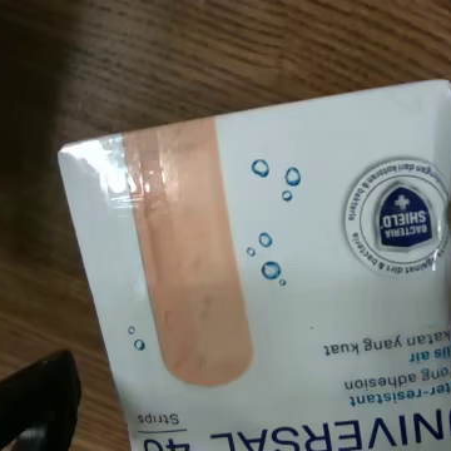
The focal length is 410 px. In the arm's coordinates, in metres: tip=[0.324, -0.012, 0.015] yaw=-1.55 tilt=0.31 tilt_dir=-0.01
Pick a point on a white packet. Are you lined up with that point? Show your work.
White packet: at (258, 214)
Where the gripper would land: (283, 373)
Offset right in the image ≈ -0.004 m
Offset up in the image ≈ 0.038 m
Image right, in the arm's axes = (cos(yaw), sin(yaw)) = (cos(-1.55), sin(-1.55)) = (0.021, -1.000)
Image up, in the arm's axes = (-sin(yaw), cos(yaw)) = (1.000, 0.021)
Move = offset right × image right + offset up × image up = -0.004 × (0.021, -1.000) + 0.038 × (1.000, 0.021) = (0.038, 0.005) m
Target = tip + move = (0.324, -0.012) + (0.038, 0.005) = (0.362, -0.007) m
Length of the move = √(0.038² + 0.005²) = 0.038 m
Lined up (within 0.02 m)? 0.038 ≥ 0.02, so no
